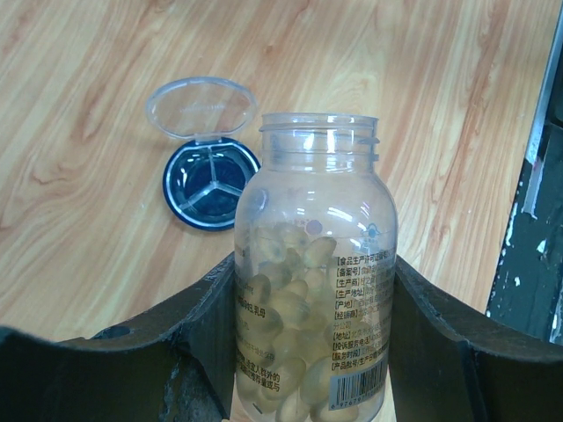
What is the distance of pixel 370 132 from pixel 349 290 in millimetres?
43

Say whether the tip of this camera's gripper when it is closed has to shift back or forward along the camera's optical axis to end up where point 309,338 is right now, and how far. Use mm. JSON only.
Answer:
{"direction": "back", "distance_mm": 48}

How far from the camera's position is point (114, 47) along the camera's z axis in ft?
1.063

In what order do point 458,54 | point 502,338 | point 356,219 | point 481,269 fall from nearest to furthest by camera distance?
point 502,338 → point 356,219 → point 481,269 → point 458,54

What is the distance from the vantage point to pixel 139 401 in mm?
59

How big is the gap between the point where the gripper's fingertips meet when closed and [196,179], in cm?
17.1

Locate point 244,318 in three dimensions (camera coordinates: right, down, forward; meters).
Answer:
(-0.010, 0.031, 0.110)

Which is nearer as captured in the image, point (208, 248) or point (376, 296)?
point (376, 296)

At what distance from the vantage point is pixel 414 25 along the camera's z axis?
1.184 ft

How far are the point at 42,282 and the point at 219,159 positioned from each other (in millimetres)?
152

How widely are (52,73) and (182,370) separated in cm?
32.0

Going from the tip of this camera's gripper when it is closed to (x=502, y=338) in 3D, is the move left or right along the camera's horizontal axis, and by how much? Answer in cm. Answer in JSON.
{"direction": "right", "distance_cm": 2.8}

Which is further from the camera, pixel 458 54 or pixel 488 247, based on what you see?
pixel 458 54

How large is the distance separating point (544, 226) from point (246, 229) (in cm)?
34.1

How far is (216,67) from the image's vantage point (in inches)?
12.99

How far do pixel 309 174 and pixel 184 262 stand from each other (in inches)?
8.55

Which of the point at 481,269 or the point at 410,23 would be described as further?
the point at 410,23

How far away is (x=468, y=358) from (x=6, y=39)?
0.386 m

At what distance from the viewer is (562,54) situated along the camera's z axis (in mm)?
373

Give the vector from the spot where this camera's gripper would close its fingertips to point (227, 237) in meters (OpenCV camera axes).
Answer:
(-0.055, 0.002, 0.154)

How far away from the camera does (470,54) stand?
1.186ft

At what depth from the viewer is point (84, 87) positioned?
0.315 meters

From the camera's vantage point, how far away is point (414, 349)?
0.312 ft

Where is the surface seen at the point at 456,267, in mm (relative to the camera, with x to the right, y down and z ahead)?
(153, 49, 317)

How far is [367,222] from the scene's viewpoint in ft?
0.326

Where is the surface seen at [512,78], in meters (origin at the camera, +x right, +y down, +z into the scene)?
(0.233, -0.134, 0.362)

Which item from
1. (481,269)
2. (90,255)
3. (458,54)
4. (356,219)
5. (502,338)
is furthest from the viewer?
(458,54)
